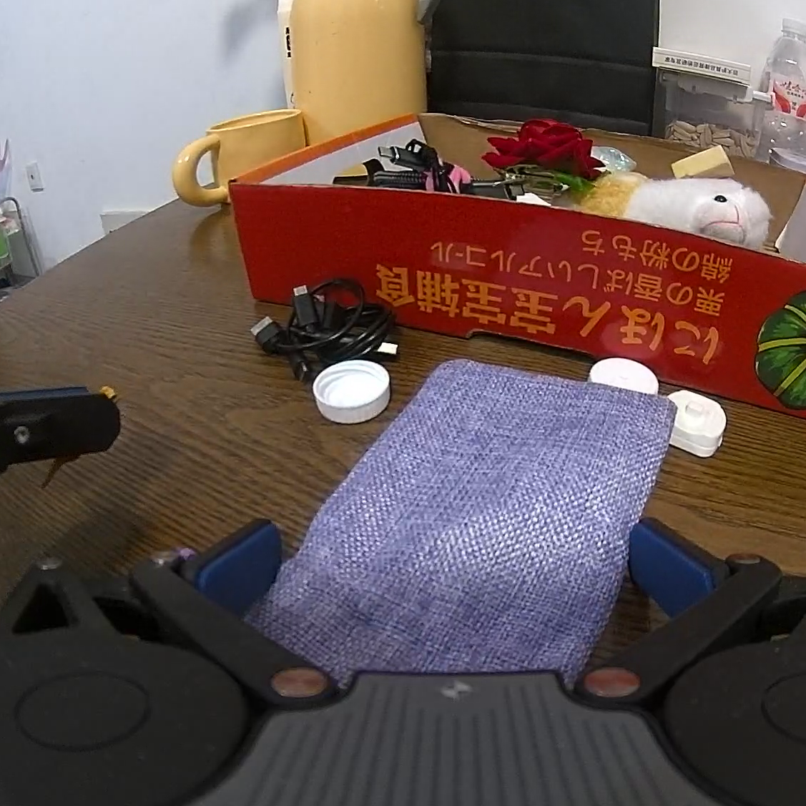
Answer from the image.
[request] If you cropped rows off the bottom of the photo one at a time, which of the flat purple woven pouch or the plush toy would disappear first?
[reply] The flat purple woven pouch.
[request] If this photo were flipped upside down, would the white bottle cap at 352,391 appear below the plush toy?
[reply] No.
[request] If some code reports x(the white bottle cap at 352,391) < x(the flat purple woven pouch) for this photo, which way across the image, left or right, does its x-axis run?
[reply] Right.
